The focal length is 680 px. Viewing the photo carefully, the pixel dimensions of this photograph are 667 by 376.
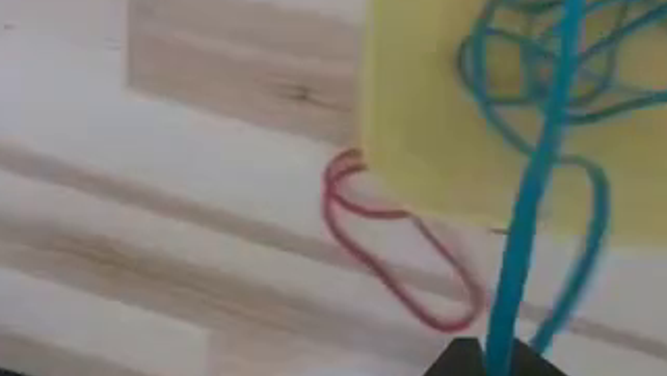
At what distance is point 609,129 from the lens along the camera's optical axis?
0.20 metres

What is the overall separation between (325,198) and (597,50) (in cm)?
10.0

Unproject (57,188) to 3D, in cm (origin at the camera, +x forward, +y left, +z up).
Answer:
(26.2, 10.0, -0.1)

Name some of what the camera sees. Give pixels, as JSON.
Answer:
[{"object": "red band", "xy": [402, 254]}]

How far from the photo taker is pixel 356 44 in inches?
8.30

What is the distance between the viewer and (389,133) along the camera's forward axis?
160 millimetres

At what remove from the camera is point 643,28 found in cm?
18.5

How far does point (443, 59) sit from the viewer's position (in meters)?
0.20

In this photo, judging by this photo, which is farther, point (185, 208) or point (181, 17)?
point (185, 208)

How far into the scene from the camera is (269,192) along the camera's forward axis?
0.24 m

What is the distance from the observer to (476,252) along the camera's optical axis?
0.743 ft

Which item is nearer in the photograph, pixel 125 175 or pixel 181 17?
pixel 181 17

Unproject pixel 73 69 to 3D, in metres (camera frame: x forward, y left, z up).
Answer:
(0.240, 0.085, 0.039)

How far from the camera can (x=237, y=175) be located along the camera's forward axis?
0.786ft

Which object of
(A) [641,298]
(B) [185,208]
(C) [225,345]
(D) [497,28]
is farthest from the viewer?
(C) [225,345]

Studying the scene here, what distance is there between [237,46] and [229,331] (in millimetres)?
111

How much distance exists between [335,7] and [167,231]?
0.345ft

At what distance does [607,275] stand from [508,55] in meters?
0.08
